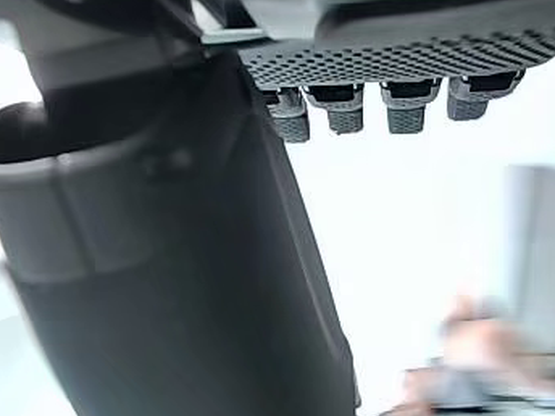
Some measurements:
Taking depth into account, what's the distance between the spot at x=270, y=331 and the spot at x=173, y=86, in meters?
Around 0.037 meters
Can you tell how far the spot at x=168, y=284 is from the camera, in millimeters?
Around 65 millimeters
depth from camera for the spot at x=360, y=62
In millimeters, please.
Around 84 millimeters
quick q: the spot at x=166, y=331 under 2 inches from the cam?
No
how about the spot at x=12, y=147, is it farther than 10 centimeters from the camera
No
